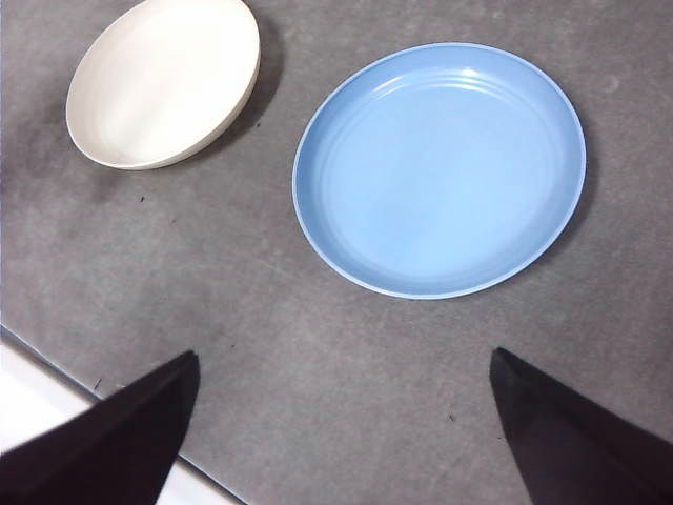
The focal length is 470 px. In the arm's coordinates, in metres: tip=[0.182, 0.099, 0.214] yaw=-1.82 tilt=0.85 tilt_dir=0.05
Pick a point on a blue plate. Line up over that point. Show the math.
Blue plate: pixel (441, 169)
Where the gripper would land: (443, 427)
Gap right in the picture ~ 0.014 m
Gap up in the picture ~ 0.177 m
Picture right, in the arm's axes = (cos(yaw), sin(yaw)) = (cos(-1.82), sin(-1.82)) = (-0.247, -0.969)
Picture up, in the arm's axes = (-sin(yaw), cos(yaw)) = (0.969, -0.247)
Move = gap right * picture right + gap up * picture up = 0.014 * (-0.247, -0.969) + 0.177 * (0.969, -0.247) = (0.168, -0.057) m
Goal = tip + move = (0.182, 0.099) + (0.168, -0.057) = (0.350, 0.042) m
Length of the move = sqrt(0.168**2 + (-0.057)**2) = 0.177 m
Lined up before moving (within 0.02 m)? 0.177 >= 0.02, so no
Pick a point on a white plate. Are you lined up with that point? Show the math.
White plate: pixel (163, 80)
Where the gripper would land: (443, 427)
Gap right in the picture ~ -0.239 m
Gap up in the picture ~ 0.316 m
Picture right, in the arm's axes = (cos(yaw), sin(yaw)) = (cos(-1.82), sin(-1.82)) = (-0.247, -0.969)
Picture up, in the arm's axes = (-sin(yaw), cos(yaw)) = (0.969, -0.247)
Move = gap right * picture right + gap up * picture up = -0.239 * (-0.247, -0.969) + 0.316 * (0.969, -0.247) = (0.365, 0.154) m
Goal = tip + move = (0.182, 0.099) + (0.365, 0.154) = (0.547, 0.253) m
Length of the move = sqrt(0.365**2 + 0.154**2) = 0.396 m
Lined up (within 0.02 m)? 0.396 >= 0.02, so no
